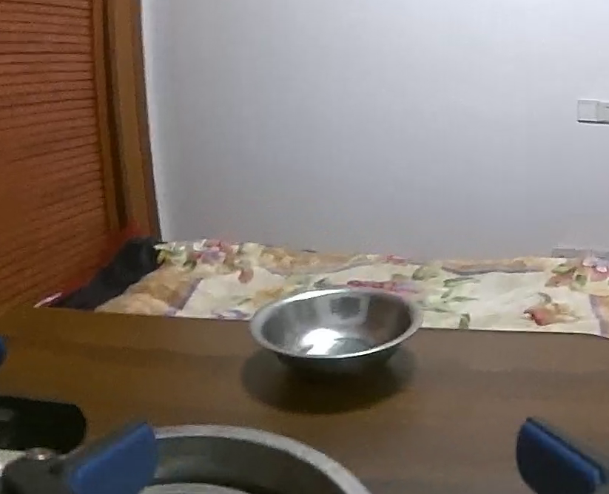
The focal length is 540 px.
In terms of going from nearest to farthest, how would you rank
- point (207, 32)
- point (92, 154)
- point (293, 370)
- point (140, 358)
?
point (293, 370), point (140, 358), point (92, 154), point (207, 32)

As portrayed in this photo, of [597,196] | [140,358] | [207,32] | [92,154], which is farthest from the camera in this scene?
[207,32]

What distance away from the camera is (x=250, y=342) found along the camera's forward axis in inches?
17.81

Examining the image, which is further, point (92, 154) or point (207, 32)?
point (207, 32)

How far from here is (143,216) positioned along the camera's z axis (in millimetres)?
2320

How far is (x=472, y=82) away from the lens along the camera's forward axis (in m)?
1.93

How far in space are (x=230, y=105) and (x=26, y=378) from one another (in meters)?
1.96

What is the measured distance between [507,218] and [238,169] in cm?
113.3

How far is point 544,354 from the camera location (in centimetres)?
38.3

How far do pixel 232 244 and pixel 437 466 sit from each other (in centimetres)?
135.0

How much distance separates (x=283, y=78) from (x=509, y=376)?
1.97 metres

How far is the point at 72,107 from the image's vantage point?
4.201 ft

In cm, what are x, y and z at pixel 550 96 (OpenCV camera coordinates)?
(91.7, -58.8, 184.9)

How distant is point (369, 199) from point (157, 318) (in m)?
1.72

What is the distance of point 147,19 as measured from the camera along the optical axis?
2.26 metres

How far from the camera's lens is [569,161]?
1885 mm

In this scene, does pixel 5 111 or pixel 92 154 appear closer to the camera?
pixel 5 111

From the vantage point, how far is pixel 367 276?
54.53 inches

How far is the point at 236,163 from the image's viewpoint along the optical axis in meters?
2.30

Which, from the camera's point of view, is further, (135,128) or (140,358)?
(135,128)

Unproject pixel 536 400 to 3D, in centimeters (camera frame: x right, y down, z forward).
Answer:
(15.4, 10.0, 32.7)

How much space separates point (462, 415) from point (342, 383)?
0.298ft

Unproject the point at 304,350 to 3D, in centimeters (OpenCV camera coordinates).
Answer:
(0.0, 8.1, 42.3)
